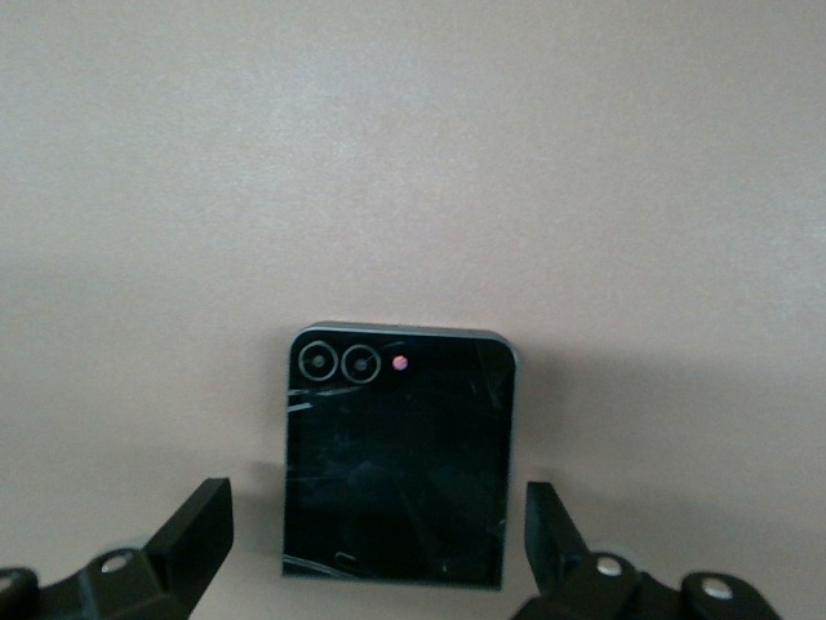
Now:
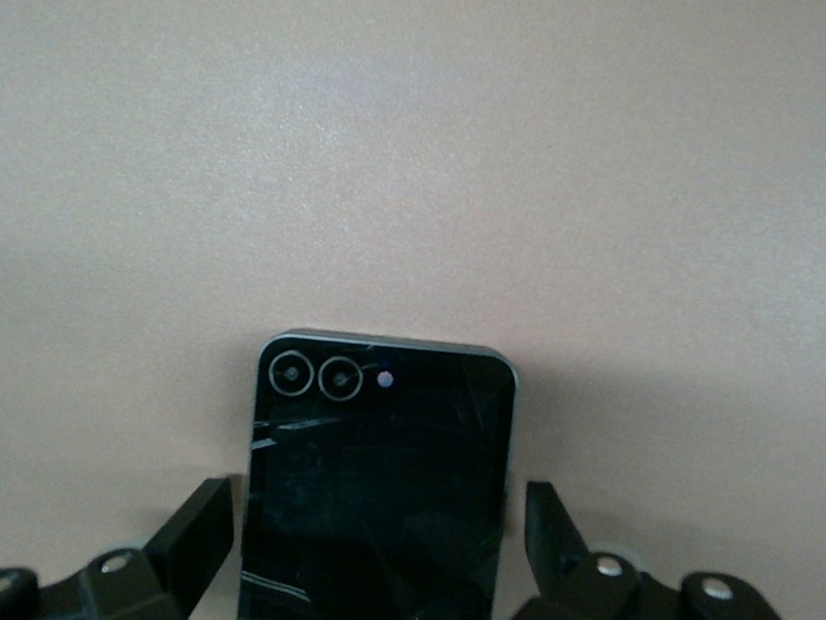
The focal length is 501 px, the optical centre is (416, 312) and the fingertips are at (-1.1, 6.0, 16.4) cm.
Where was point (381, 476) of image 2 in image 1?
[401, 448]
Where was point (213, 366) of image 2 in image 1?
[250, 357]
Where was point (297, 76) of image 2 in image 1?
[310, 97]
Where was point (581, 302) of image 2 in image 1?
[574, 287]
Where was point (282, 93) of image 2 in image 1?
[297, 113]
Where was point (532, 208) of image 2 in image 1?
[526, 204]
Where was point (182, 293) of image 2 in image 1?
[220, 295]
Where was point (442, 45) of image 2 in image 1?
[438, 61]
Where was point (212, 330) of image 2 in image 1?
[247, 326]
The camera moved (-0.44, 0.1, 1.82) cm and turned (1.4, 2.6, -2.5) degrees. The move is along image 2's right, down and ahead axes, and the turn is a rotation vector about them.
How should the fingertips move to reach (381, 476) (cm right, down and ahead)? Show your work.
In image 1: (401, 448)
Lens distortion: small, but there's too little parallax to triangulate reliably
Depth by eye ≈ 13.9 cm
Right of the camera = (x - centre x) · depth / focal length = (381 - 416) · 13.9 / 501 = -1.0 cm
Down from the camera = (y - centre y) · depth / focal length = (476 - 312) · 13.9 / 501 = 4.6 cm
From the fingertips = (right, down, depth) - fingertips = (-1.0, 4.6, 13.9) - (-1.1, 6.0, 16.4) = (0.1, -1.4, -2.5) cm
Is that point where the fingertips would close? maybe
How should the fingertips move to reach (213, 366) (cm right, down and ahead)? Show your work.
In image 1: (250, 357)
Lens distortion: small
Without the rotation = (250, 357) rotated by (-1.4, -2.6, 2.5) degrees = (222, 362)
Disparity in x = 222 - 213 = 9 px, too small to triangulate
Depth by eye ≈ 15.2 cm
Right of the camera = (x - centre x) · depth / focal length = (213 - 416) · 15.2 / 501 = -6.2 cm
Down from the camera = (y - centre y) · depth / focal length = (366 - 312) · 15.2 / 501 = 1.6 cm
From the fingertips = (right, down, depth) - fingertips = (-6.2, 1.6, 15.2) - (-1.1, 6.0, 16.4) = (-5.1, -4.4, -1.2) cm
Is that point where the fingertips would close? no
